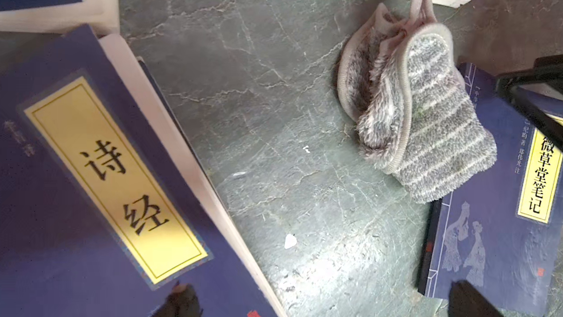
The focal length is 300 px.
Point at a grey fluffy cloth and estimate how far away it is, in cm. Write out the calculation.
Pixel: (427, 142)
Opposite edges: (373, 15), (448, 191)
Size in the image = √((448 − 373)² + (191 − 15)²) = 191 px
Actual size ≈ 12.7 cm
Depth = focal length × actual size ÷ size in the image = 300 × 12.7 ÷ 191 = 19.9 cm
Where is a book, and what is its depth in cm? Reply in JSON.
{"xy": [63, 197], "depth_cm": 13.0}
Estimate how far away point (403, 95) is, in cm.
18.3
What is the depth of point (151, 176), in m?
0.132
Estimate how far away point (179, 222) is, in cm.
13.9
